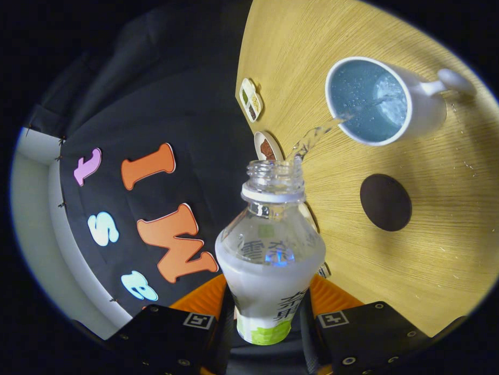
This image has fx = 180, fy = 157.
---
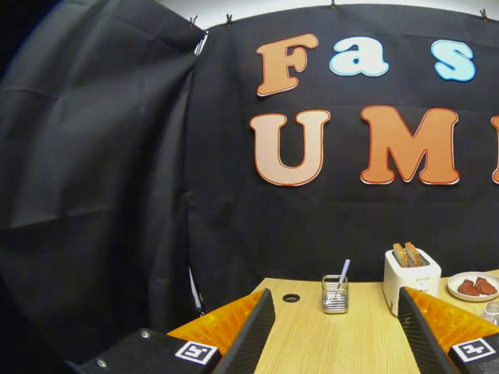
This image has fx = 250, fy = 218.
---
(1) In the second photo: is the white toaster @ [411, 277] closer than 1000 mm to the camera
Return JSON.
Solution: {"result": true}
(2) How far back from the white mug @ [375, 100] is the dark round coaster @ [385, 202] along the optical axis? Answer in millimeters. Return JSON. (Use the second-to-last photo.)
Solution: {"result_mm": 86}
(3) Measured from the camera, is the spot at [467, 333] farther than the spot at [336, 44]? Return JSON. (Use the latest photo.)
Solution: {"result": false}
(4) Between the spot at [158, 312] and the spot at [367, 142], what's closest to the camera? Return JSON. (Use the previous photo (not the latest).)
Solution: {"result": "spot at [158, 312]"}
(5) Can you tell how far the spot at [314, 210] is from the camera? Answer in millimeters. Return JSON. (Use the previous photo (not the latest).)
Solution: {"result_mm": 489}
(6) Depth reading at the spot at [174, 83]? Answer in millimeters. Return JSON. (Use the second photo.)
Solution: {"result_mm": 1062}
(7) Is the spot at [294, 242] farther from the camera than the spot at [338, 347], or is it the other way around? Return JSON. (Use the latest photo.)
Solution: {"result": "spot at [294, 242]"}
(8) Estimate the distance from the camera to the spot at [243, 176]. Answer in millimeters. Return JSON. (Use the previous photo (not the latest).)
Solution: {"result_mm": 754}
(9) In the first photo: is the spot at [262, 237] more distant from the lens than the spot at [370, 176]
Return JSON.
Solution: {"result": false}
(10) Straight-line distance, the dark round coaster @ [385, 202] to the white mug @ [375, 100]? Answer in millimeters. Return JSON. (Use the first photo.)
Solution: {"result_mm": 184}
